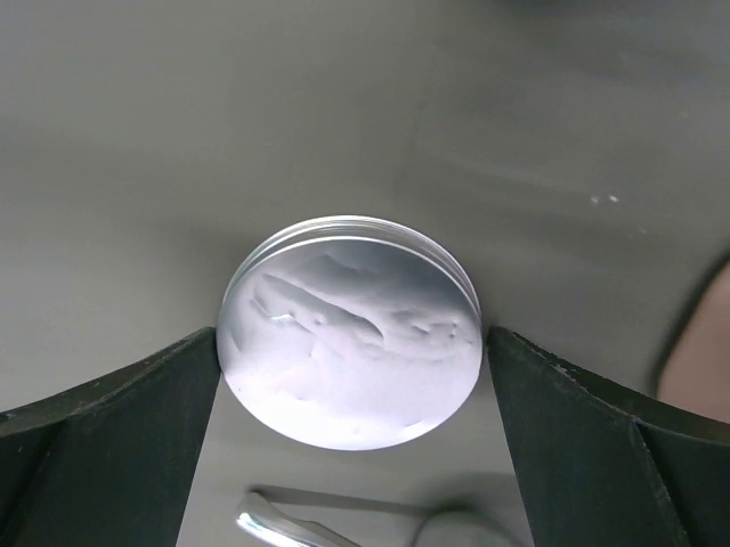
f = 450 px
The metal scoop is how far from the camera? (in inches)
7.0 inches
Is the round lid small enough across to fit a 2 inches opening?
Nope
Say how far the metal scoop at column 286, row 528 is from the round lid at column 343, row 377. (in inches)
3.3 inches
Camera distance of the round lid? (in inches)
5.5 inches
